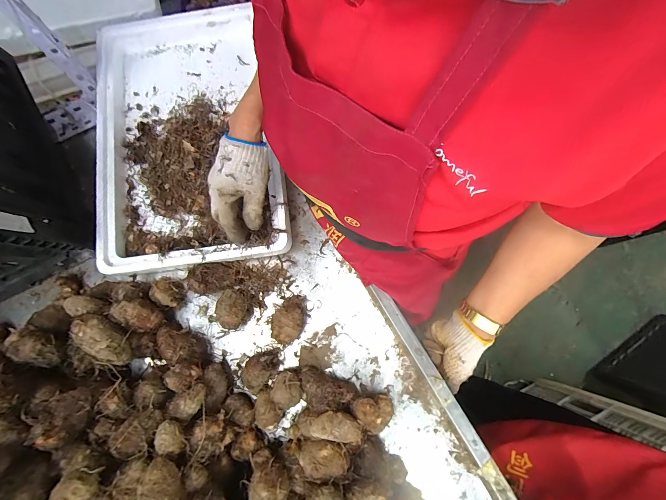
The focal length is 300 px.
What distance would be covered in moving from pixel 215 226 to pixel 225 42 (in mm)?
340

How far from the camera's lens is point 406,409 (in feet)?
1.434

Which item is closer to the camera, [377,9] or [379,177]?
[377,9]

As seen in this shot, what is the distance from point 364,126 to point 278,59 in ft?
0.310

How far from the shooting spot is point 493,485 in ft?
1.283

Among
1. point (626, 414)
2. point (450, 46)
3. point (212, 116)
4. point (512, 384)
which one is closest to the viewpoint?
point (450, 46)

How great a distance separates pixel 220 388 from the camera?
421 mm

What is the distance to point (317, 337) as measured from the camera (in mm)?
469

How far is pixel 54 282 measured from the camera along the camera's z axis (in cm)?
48.1

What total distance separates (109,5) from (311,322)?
945 mm

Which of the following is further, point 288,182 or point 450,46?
point 288,182

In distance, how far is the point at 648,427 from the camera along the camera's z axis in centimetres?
72.3

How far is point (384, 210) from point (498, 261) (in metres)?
0.206

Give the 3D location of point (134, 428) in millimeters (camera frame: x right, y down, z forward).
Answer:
(-235, 211, 353)

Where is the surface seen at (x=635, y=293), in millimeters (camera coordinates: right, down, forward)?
(1274, 183, 1253)

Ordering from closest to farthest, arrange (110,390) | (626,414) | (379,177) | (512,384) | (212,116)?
(379,177), (110,390), (212,116), (626,414), (512,384)

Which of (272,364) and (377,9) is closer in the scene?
(377,9)

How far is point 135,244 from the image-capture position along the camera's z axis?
482 mm

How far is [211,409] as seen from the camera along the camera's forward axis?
405mm

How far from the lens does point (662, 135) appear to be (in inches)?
5.20

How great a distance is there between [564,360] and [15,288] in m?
1.626

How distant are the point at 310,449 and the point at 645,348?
1.444 m

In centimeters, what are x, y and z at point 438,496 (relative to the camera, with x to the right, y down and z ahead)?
(14.8, 34.4, 41.6)
